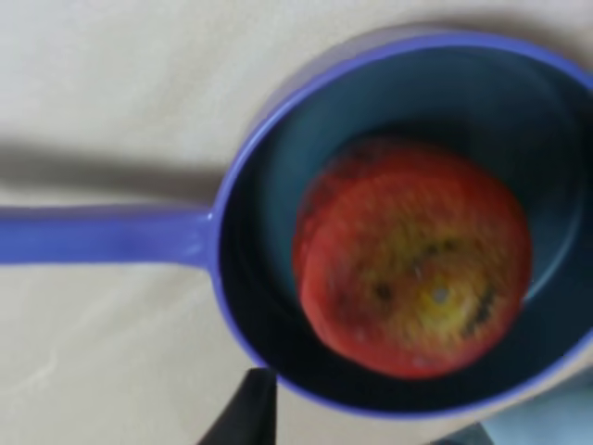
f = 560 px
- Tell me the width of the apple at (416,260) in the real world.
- 69 millimetres
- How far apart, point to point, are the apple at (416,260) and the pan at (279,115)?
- 55 millimetres
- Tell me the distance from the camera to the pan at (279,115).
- 156 millimetres
